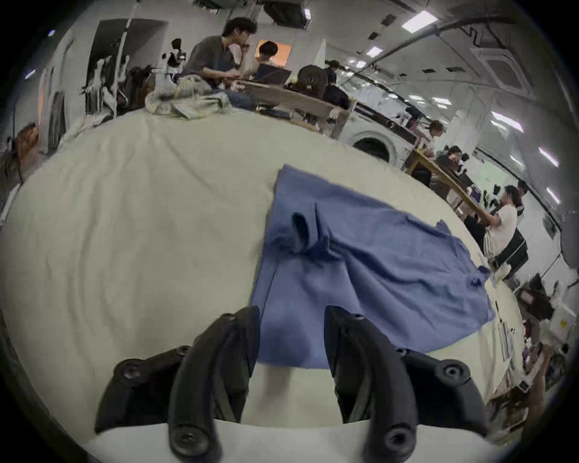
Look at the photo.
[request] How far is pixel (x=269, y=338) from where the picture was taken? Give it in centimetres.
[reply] 12.3 cm
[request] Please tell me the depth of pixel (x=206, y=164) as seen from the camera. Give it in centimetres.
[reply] 25.5 cm
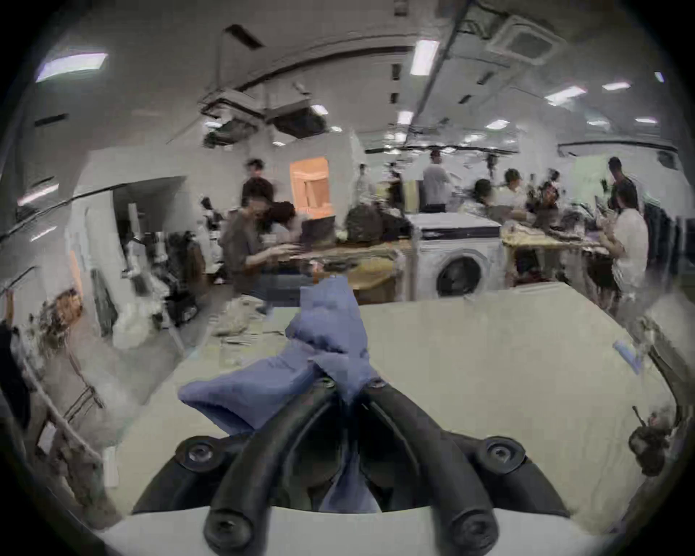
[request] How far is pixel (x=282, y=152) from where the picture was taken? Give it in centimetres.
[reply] 545.6 cm
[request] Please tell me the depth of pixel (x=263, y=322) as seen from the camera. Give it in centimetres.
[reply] 77.5 cm
